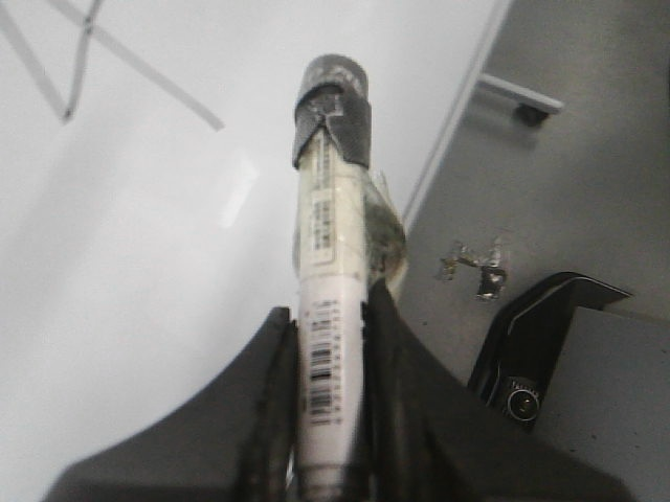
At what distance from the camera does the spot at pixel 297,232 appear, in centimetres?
12.2cm
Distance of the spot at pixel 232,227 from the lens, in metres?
0.321m
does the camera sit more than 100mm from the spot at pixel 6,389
Yep
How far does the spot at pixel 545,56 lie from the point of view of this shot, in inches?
47.9in
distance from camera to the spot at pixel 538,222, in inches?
44.5in
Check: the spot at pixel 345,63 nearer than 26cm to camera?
Yep
